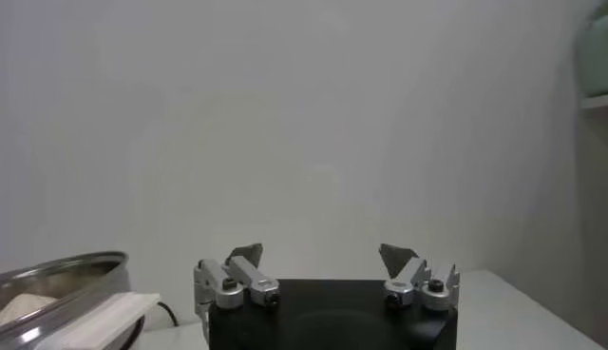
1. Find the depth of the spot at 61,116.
About 615mm.
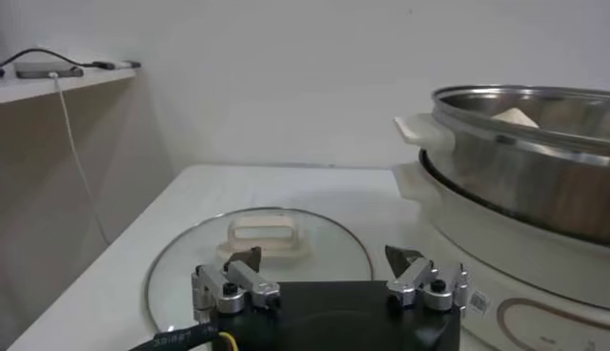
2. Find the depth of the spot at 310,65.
About 629mm.
